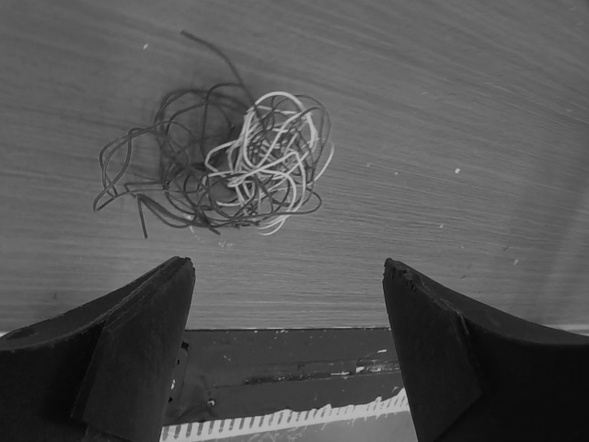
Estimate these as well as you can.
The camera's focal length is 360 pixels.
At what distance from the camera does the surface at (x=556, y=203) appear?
About 18.4 inches.
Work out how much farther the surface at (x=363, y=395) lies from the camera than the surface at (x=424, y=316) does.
About 12.9 inches.
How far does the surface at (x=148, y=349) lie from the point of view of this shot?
About 4.1 inches.
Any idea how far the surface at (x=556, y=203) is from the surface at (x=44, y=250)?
About 22.2 inches.
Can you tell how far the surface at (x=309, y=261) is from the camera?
About 13.6 inches.
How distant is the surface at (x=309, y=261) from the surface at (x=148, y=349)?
About 9.7 inches.
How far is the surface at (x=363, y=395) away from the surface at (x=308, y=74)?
About 14.3 inches.
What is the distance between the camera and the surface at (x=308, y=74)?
About 11.3 inches.
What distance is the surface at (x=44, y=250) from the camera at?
About 9.9 inches.
